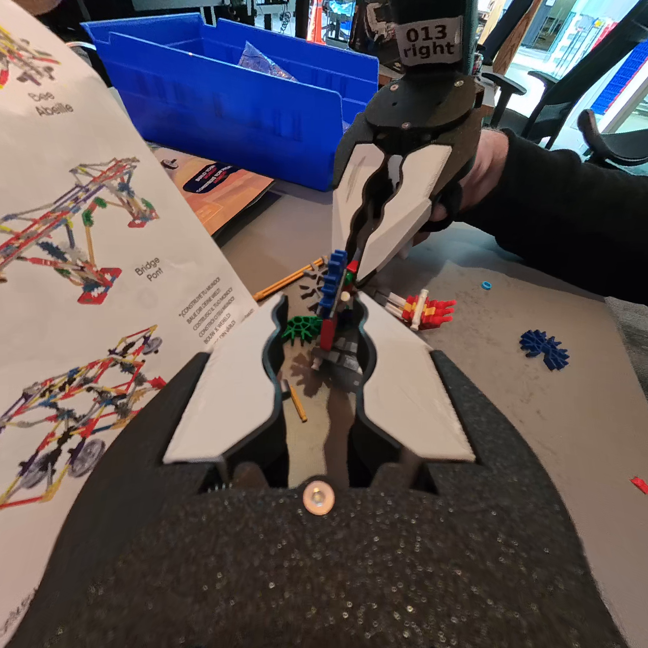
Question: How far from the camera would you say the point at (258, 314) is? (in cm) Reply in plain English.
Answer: The point at (258, 314) sits about 11.2 centimetres away.

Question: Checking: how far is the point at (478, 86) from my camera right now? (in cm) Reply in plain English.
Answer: I'd say 17.5 centimetres.

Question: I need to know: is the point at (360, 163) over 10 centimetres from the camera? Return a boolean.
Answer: True

